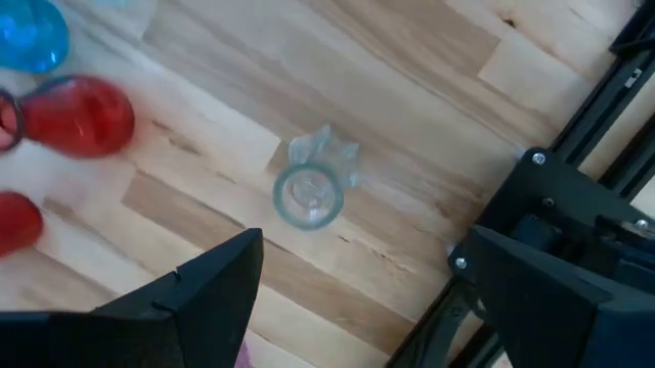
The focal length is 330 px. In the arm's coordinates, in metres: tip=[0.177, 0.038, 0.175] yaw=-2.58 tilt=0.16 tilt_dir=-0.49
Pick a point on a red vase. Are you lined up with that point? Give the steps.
Red vase: pixel (22, 220)
Spot straight below the gripper: (364, 158)
Offset right in the picture ≈ -0.307 m
Offset up in the picture ≈ -0.057 m
Picture right, in the arm's axes = (cos(yaw), sin(yaw)) = (cos(-2.58), sin(-2.58)) = (-0.846, -0.533)
Picture up, in the arm's axes = (-sin(yaw), cos(yaw)) = (0.533, -0.846)
Move = offset right × picture right + offset up × picture up = -0.307 × (-0.846, -0.533) + (-0.057) × (0.533, -0.846) = (0.229, 0.212) m
Target = tip + move = (0.177, 0.038) + (0.229, 0.212) = (0.406, 0.250) m
Length of the move = √(0.229² + 0.212²) = 0.312 m
Lined up (within 0.02 m)? 0.312 ≥ 0.02, so no
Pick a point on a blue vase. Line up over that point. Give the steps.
Blue vase: pixel (33, 25)
Spot straight below the gripper: (364, 158)
Offset right in the picture ≈ -0.253 m
Offset up in the picture ≈ 0.103 m
Picture right, in the arm's axes = (cos(yaw), sin(yaw)) = (cos(-2.58), sin(-2.58)) = (-0.846, -0.533)
Picture up, in the arm's axes = (-sin(yaw), cos(yaw)) = (0.533, -0.846)
Move = offset right × picture right + offset up × picture up = -0.253 × (-0.846, -0.533) + 0.103 × (0.533, -0.846) = (0.269, 0.048) m
Target = tip + move = (0.177, 0.038) + (0.269, 0.048) = (0.446, 0.086) m
Length of the move = √(0.269² + 0.048²) = 0.273 m
Already lined up (within 0.02 m)? 0.273 ≥ 0.02, so no
